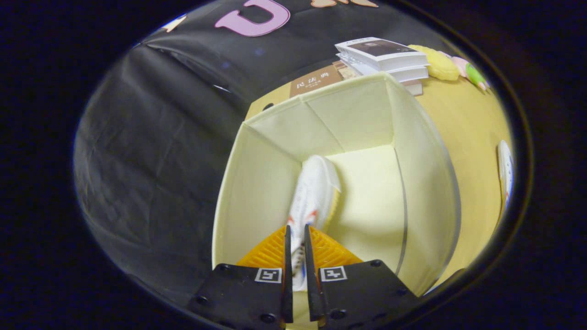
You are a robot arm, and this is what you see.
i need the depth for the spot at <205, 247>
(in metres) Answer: 0.474
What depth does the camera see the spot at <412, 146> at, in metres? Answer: 0.114
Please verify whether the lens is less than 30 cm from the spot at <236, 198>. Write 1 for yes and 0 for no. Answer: 1
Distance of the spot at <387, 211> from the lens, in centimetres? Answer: 18.1
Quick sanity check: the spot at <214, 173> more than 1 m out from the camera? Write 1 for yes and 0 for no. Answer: 0
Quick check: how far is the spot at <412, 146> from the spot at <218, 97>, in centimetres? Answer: 89.6
